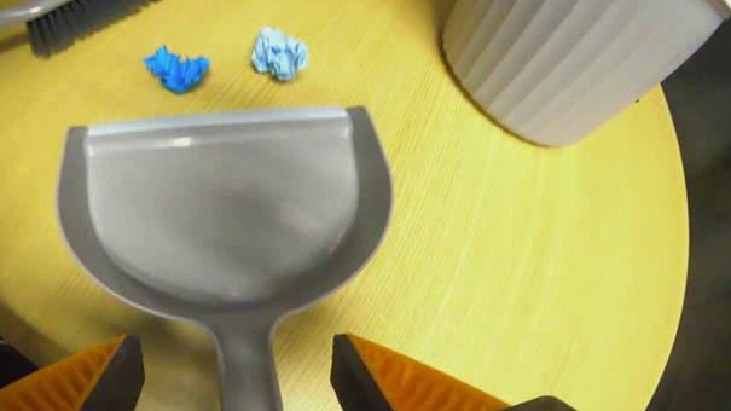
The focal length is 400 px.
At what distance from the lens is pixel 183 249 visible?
221mm

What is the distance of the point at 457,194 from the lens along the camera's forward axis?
0.307m

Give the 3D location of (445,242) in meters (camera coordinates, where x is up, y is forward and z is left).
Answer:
(-0.031, 0.287, -0.061)

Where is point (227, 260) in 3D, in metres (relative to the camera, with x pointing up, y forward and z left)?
(-0.040, 0.228, 0.084)

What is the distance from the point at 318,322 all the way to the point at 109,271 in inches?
5.25

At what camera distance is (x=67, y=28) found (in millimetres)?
234

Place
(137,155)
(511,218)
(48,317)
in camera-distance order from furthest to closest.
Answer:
(511,218) > (137,155) > (48,317)

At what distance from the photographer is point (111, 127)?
0.724ft

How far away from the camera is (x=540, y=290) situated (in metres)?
0.296

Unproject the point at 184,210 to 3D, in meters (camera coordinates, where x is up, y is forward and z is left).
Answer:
(-0.005, 0.230, 0.116)

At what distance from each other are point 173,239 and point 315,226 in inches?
3.69

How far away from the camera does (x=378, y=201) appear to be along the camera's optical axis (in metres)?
0.250

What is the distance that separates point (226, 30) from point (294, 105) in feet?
0.379

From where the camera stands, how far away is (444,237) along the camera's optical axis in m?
0.289

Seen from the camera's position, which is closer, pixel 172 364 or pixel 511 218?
pixel 172 364

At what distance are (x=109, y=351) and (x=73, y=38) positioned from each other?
1.058 ft

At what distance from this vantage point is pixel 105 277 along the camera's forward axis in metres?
0.175

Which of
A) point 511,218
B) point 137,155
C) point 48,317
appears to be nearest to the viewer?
point 48,317

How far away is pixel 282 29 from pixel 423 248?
0.830 feet

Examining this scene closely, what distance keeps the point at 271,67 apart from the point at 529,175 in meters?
0.255

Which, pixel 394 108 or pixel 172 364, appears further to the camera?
pixel 394 108

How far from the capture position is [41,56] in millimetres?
235

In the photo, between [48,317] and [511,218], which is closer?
[48,317]
